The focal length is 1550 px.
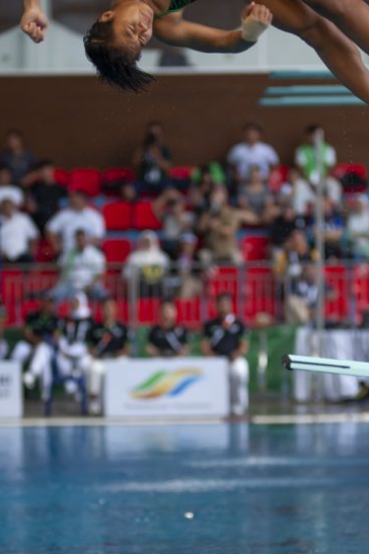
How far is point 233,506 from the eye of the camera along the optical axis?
1229 centimetres

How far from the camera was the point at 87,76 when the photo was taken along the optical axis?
65.6 feet

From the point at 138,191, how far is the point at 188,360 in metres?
2.55

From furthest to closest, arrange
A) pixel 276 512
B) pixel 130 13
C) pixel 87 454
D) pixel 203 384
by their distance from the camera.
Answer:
pixel 203 384, pixel 87 454, pixel 276 512, pixel 130 13

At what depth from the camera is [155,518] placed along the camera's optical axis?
38.9 ft

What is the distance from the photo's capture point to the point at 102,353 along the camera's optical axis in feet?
62.8

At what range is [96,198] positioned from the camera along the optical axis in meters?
20.5

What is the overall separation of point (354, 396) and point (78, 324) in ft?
12.2

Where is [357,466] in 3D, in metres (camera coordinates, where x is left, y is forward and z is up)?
(-1.63, 14.49, -1.78)

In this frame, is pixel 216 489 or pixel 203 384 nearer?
pixel 216 489

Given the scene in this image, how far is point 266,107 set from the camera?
21.2 meters

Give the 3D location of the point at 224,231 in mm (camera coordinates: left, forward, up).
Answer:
(-494, 19098, 563)

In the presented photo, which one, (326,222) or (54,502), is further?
(326,222)

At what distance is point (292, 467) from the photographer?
14.5m

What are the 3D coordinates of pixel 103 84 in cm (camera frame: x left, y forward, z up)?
(31, 608, 75)

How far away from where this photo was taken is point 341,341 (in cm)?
1849

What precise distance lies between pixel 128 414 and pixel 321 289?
3046 millimetres

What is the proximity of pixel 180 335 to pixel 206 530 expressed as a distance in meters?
7.82

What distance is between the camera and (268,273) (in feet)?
65.3

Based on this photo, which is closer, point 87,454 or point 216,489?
point 216,489

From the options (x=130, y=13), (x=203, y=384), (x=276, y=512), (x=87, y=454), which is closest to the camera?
(x=130, y=13)

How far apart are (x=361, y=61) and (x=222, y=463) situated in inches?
365

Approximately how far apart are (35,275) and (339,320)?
3956 mm
